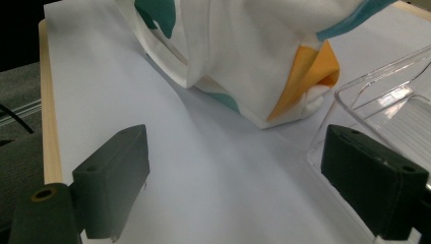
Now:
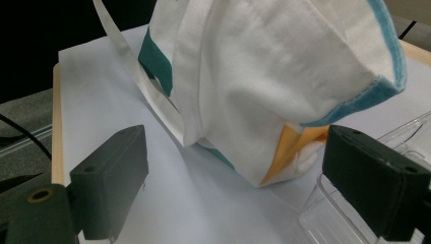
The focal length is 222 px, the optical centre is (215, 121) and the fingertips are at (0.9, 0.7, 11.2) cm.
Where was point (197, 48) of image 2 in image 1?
out of view
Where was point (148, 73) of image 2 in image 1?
[146, 19]
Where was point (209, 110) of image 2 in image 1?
[218, 34]
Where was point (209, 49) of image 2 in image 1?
out of view
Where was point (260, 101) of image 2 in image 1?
[279, 6]
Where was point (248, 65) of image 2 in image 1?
out of view
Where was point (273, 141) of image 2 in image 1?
[287, 63]
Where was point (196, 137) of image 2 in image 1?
[202, 72]
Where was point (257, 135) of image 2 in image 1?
[271, 55]
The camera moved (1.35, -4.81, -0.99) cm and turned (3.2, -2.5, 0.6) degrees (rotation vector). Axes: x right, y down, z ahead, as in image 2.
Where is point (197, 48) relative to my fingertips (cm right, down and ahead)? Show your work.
Same point in image 1: out of view, so can't triangulate
Depth ≈ 14.6 cm
Right of the camera = (x - centre x) · depth / focal length = (197 - 215) · 14.6 / 222 = -1.2 cm
Down from the camera = (y - centre y) · depth / focal length = (48 - 121) · 14.6 / 222 = -4.8 cm
From the fingertips = (right, down, depth) - fingertips = (-1.2, -4.8, 14.6) - (0.9, 0.7, 11.2) = (-2.1, -5.5, 3.4) cm
Would the fingertips close on that exact spot? no
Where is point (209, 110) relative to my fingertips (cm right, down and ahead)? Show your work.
Same point in image 1: (218, 34)
Lens distortion: small
With the camera's turn undone = (218, 34) rotated by (-3.2, 2.5, -0.6) degrees = (227, 48)
Shift in y = 48 - 110 = -62 px
Pixels from centre = 48 - 121 = -73 px
Depth = (focal length · move down - pixels from centre · move ahead) / shift = (222 · (-4.81) - (-73) · (-0.99)) / (-62) = (-1067.82 - 72.27) / (-62) = -1140.09 / (-62) = 18.4 cm
Right of the camera = (x - centre x) · depth / focal length = (209 - 215) · 18.4 / 222 = -0.5 cm
Down from the camera = (y - centre y) · depth / focal length = (110 - 121) · 18.4 / 222 = -0.9 cm
From the fingertips = (right, down, depth) - fingertips = (-0.5, -0.9, 18.4) - (0.9, 0.7, 11.2) = (-1.4, -1.6, 7.2) cm
Would the fingertips close on that exact spot? no
